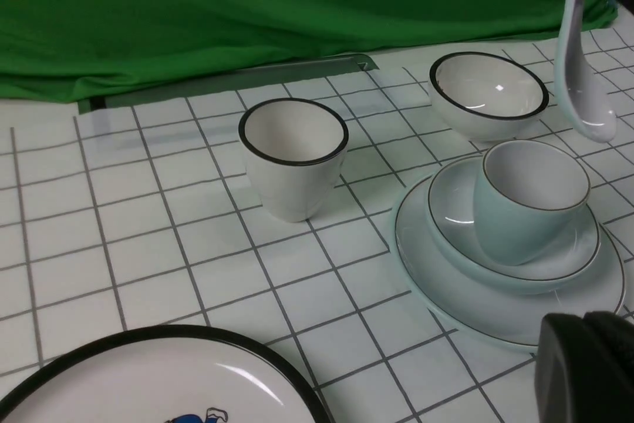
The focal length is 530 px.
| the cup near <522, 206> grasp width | 0.092 m |
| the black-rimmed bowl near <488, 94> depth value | 0.541 m |
